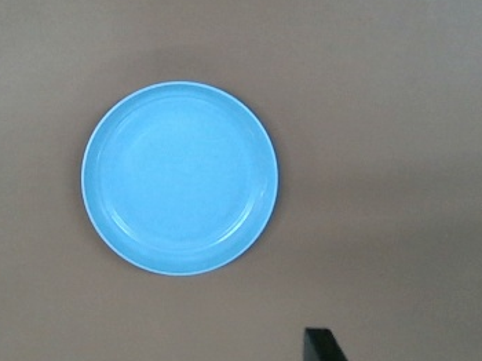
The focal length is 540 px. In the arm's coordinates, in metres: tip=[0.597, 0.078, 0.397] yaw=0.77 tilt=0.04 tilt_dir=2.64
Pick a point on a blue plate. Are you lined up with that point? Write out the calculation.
Blue plate: at (178, 166)
Going straight down, the gripper lands at: (177, 175)
Gap right in the picture ≈ 0.001 m
Gap up in the picture ≈ 0.011 m
Picture right, in the arm's axes = (cos(yaw), sin(yaw)) = (cos(0.77), sin(0.77)) = (0.718, 0.696)
Picture up, in the arm's axes = (-sin(yaw), cos(yaw)) = (-0.696, 0.718)
Move = gap right × picture right + gap up × picture up = 0.001 × (0.718, 0.696) + 0.011 × (-0.696, 0.718) = (-0.007, 0.009) m
New position = tip + move = (0.597, 0.078) + (-0.007, 0.009) = (0.590, 0.087) m
Length of the move = √((-0.007)² + 0.009²) = 0.011 m
Lined up (within 0.02 m)? 0.011 < 0.02, so yes
